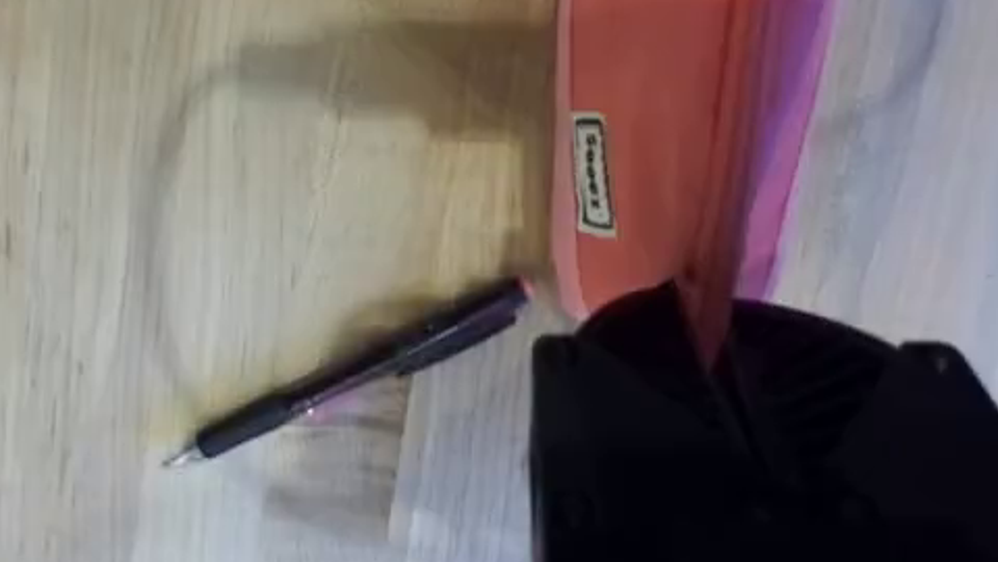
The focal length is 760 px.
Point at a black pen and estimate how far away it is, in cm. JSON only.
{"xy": [479, 313], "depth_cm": 26.5}
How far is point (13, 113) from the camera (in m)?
0.259
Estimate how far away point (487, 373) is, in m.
0.276
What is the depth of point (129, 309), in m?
0.269
